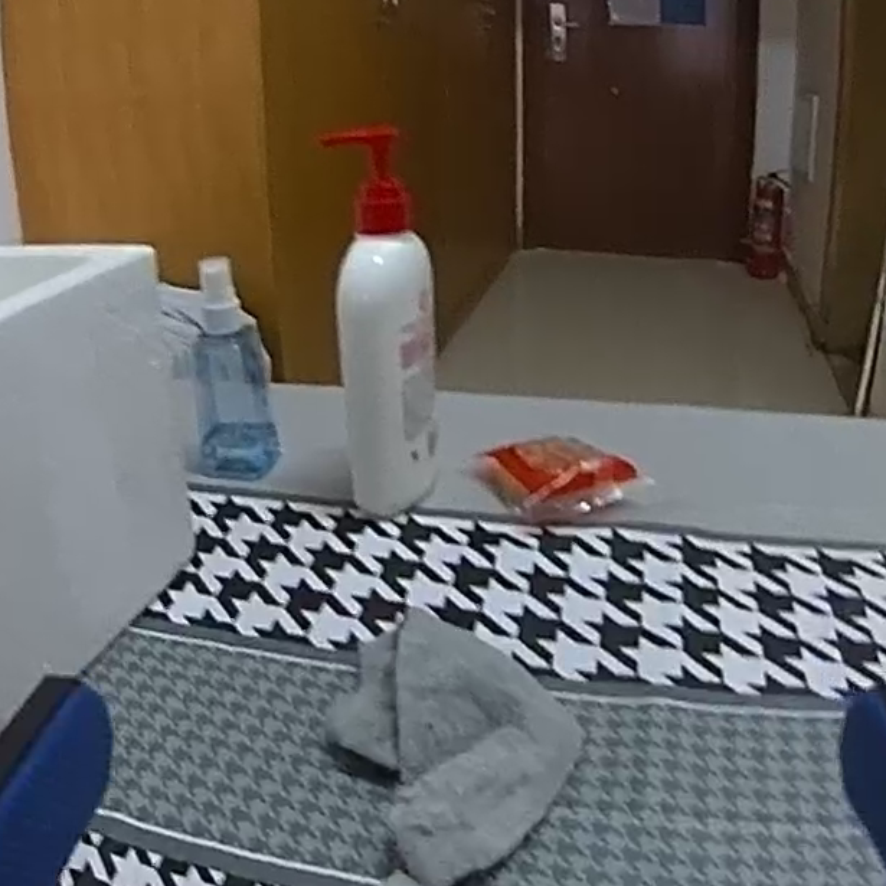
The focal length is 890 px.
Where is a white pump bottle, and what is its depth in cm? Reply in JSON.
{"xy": [391, 345], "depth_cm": 43.1}
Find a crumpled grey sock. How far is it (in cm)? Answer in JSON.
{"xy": [453, 757], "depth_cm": 29.4}
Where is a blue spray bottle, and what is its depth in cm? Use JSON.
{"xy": [232, 381], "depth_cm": 49.6}
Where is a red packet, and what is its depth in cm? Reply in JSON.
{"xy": [564, 479], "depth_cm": 45.7}
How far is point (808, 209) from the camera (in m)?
3.103
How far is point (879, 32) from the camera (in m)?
2.310
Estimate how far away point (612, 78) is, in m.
3.610
